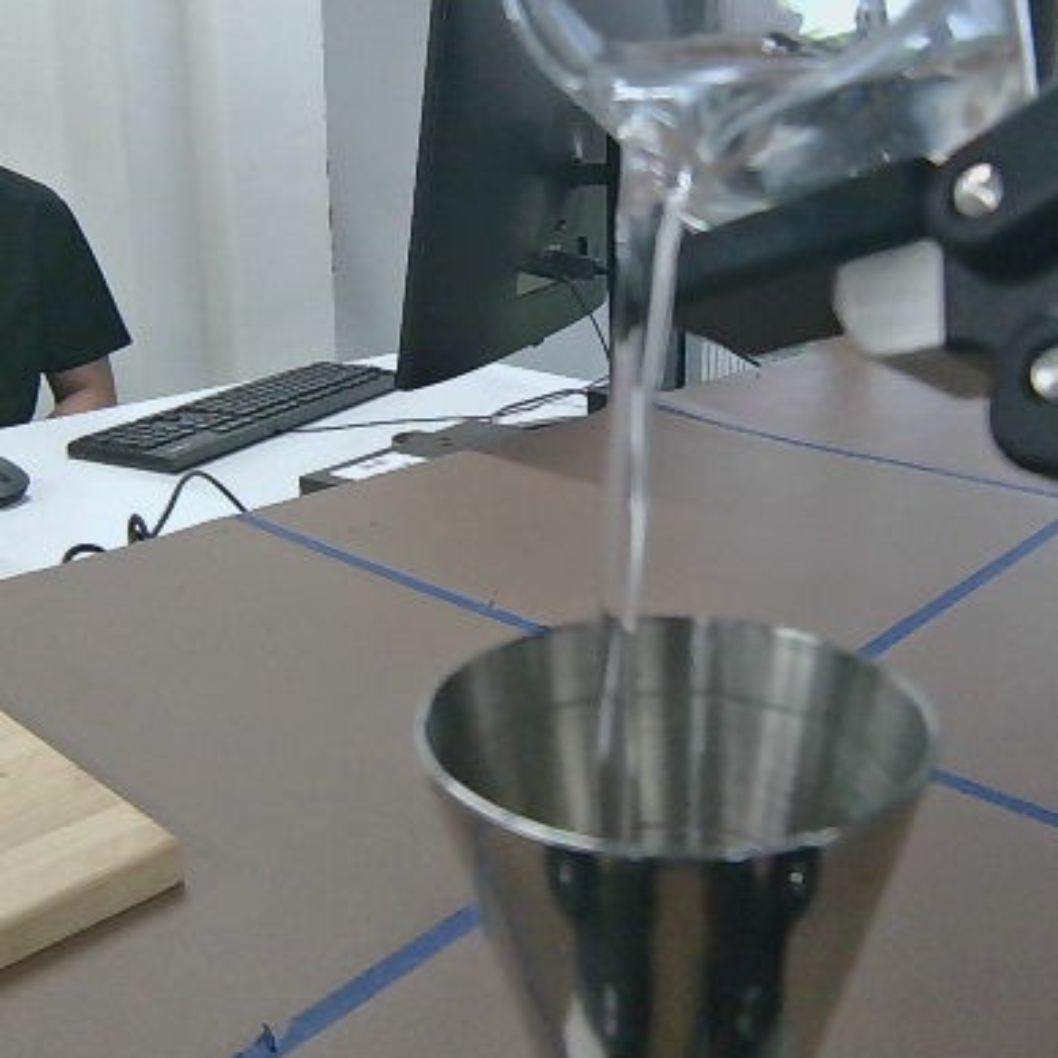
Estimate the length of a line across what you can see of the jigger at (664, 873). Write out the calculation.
Actual size: about 6.4 cm
Opposite edges: (474, 873), (888, 873)
Apparent size = 888 - 474 = 414 px
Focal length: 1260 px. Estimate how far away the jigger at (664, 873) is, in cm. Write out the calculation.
Depth = focal length * actual size / apparent size = 1260 * 6.4 / 414 = 19.5 cm
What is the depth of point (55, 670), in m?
0.587
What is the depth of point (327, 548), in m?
0.751
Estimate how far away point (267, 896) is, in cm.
42.7
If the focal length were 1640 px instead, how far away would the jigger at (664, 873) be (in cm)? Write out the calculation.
Depth = focal length * actual size / apparent size = 1640 * 6.4 / 414 = 25.4 cm
